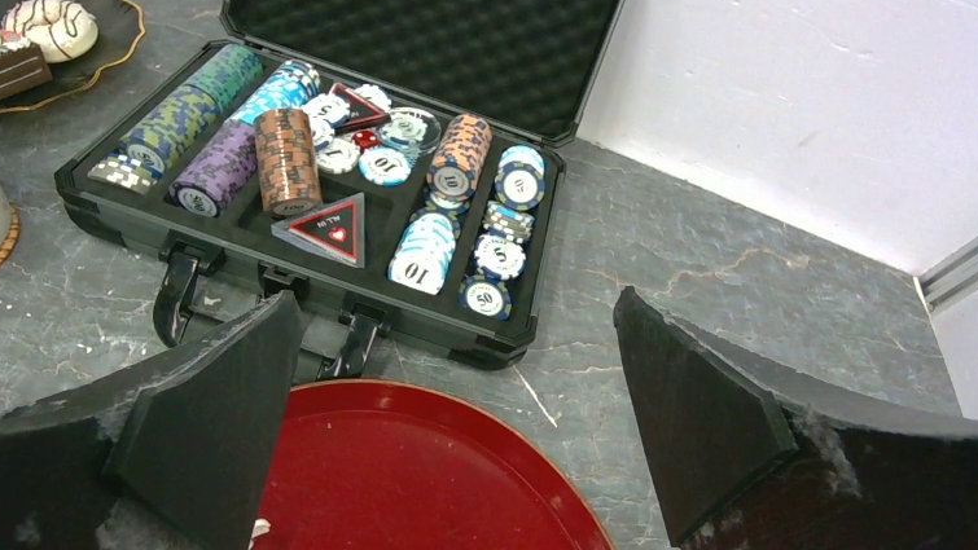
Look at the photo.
The red tray at (437,471) is located 0.233 m from the end effector's fingertips.
